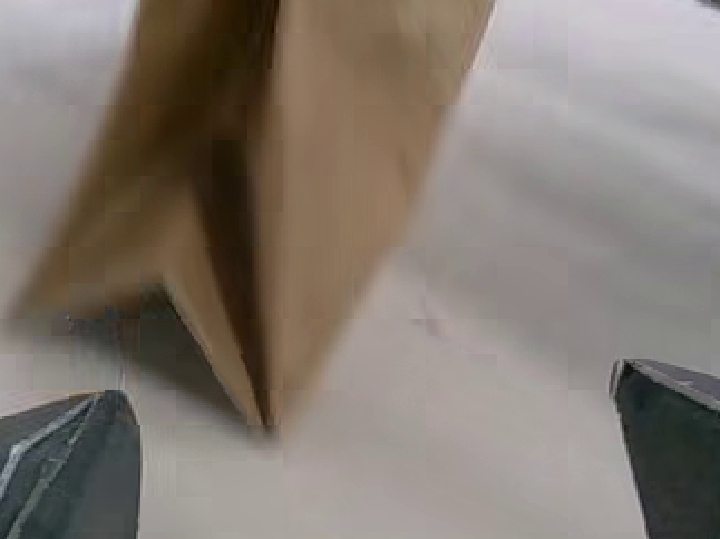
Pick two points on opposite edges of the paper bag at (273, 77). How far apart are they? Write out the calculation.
Real span ≈ 7.1 cm
Endpoints: (131, 27), (438, 135)
Span in pixels = √((438 - 131)² + (135 - 27)²) = 325 px
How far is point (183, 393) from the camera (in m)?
0.201
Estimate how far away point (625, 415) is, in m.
0.101
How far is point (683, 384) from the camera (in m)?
0.086
